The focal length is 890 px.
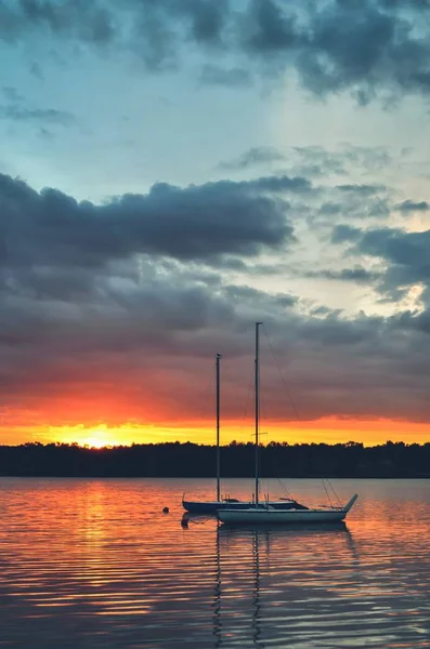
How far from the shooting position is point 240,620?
31156mm

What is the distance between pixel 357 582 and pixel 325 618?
11.7 meters

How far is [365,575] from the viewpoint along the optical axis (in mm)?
45406

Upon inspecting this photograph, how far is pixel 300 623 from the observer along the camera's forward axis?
30.3 metres

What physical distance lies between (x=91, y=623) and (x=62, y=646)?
3636 mm

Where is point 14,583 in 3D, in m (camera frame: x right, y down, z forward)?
(-9.39, 12.15, 41.84)

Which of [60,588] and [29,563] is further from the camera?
[29,563]

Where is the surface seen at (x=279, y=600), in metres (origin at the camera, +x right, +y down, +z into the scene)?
(2.59, 11.02, 35.56)

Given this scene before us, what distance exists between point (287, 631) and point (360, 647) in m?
3.17

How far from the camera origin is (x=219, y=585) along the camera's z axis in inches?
1598

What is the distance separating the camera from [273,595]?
3706 cm

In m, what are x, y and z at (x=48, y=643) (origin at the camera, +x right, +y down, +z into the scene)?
(-5.13, 9.82, 27.48)

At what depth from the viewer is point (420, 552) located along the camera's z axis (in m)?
61.2

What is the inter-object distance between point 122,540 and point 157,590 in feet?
101

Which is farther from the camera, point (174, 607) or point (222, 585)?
point (222, 585)

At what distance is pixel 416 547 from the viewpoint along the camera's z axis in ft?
213

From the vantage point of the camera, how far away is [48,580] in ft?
141

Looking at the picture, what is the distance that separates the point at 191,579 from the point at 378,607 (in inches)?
470

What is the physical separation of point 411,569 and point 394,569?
2.91ft

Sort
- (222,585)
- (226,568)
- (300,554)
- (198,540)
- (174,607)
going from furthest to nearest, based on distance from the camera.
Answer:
1. (198,540)
2. (300,554)
3. (226,568)
4. (222,585)
5. (174,607)

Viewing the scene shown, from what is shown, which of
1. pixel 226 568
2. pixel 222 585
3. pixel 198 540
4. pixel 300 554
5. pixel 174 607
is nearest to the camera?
pixel 174 607

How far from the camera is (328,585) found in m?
40.4

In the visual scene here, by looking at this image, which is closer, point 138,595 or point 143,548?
point 138,595
